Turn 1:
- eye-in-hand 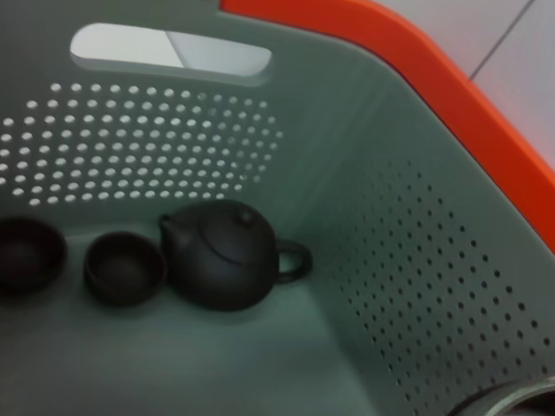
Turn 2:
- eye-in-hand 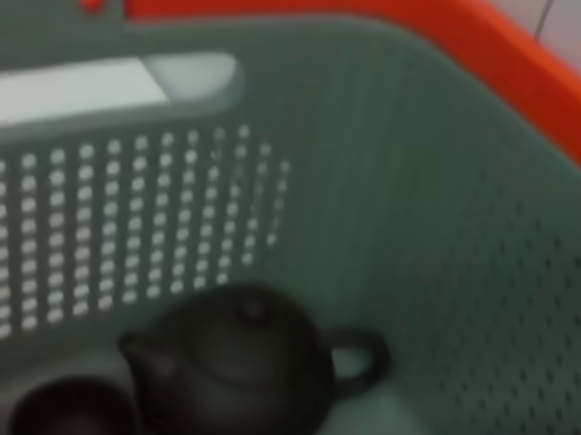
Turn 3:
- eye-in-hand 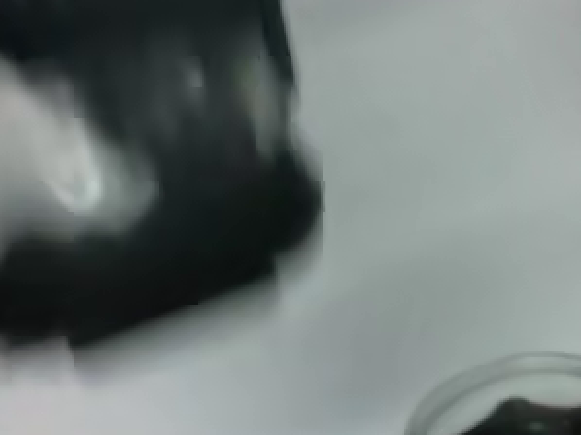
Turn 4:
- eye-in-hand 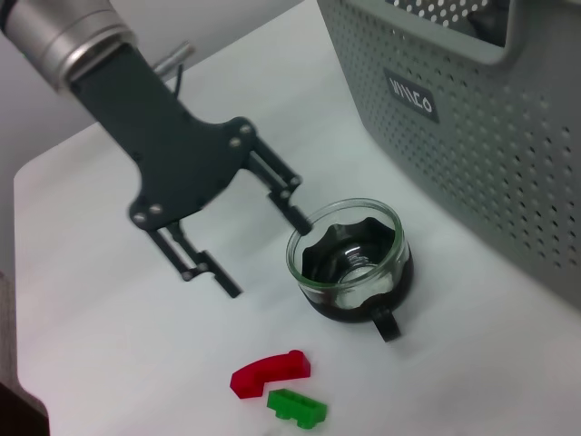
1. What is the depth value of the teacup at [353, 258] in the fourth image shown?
Approx. 38.1 centimeters
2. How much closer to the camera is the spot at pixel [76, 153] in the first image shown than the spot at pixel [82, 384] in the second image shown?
7.3 centimeters
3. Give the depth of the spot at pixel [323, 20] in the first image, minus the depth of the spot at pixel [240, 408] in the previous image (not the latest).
-10.0 centimeters
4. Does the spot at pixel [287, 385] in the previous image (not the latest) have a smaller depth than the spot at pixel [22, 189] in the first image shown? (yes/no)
No
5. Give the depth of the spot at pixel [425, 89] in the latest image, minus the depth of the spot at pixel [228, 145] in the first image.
-6.5 centimeters
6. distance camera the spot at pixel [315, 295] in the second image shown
Approx. 45.5 centimeters
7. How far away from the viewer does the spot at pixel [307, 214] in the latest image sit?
Approx. 44.8 centimeters
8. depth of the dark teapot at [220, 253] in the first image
Approx. 35.0 centimeters
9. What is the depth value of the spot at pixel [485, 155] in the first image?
Approx. 29.8 centimeters
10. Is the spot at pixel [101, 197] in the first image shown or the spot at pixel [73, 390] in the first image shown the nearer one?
The spot at pixel [73, 390] in the first image shown
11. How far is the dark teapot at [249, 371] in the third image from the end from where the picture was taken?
Approx. 38.7 centimeters
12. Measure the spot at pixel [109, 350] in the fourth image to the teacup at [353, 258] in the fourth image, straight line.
Approx. 20.1 centimeters
